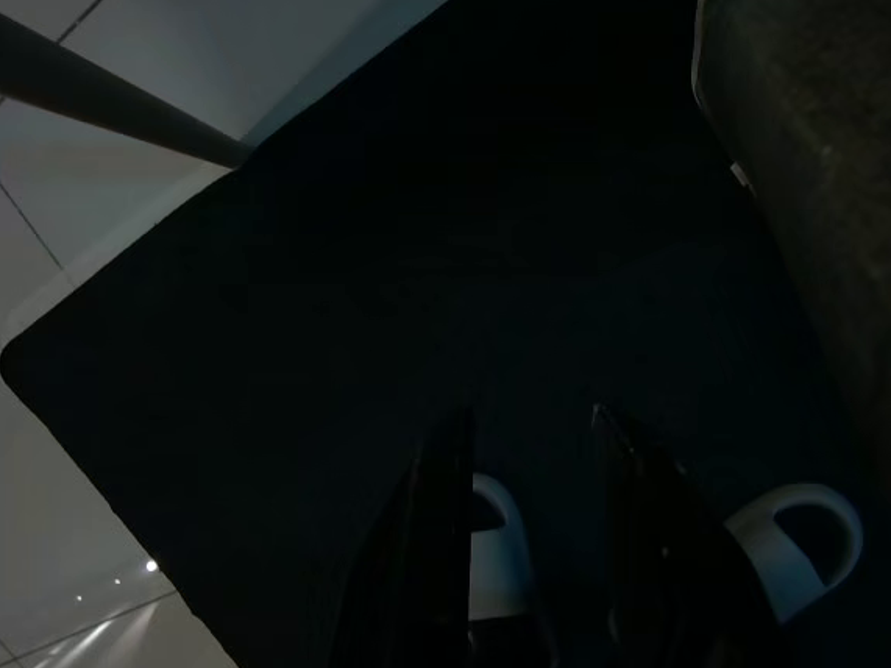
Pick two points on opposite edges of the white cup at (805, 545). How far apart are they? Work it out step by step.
Actual span ≈ 8.3 cm
Edges: (775, 490), (829, 589)
Span in the image = √((829 - 775)² + (589 - 490)²) = 113 px
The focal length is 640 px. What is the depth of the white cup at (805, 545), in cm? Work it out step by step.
Distance = focal length × actual span / span in the image = 640 × 8.3 / 113 = 47.0 cm
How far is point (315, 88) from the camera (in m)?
0.470
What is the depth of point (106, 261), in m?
0.558
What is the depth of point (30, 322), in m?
0.591
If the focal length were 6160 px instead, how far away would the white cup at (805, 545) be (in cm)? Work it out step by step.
Distance = focal length × actual span / span in the image = 6160 × 8.3 / 113 = 452.5 cm
